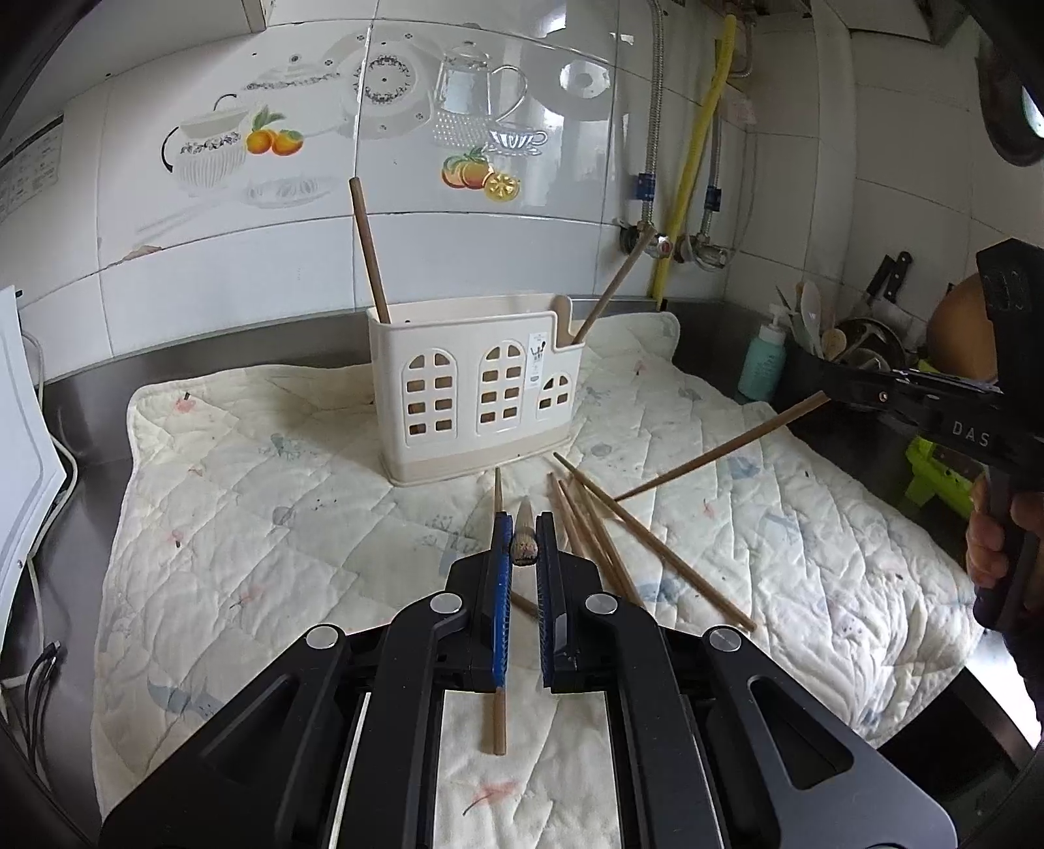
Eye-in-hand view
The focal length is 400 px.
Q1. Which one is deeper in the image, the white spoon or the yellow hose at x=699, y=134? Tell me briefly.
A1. The white spoon, I'd say.

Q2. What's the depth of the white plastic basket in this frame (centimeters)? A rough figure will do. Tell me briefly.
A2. It's roughly 32 cm from the lens.

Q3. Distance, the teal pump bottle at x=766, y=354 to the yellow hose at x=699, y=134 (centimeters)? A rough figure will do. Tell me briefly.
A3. Close to 35 cm.

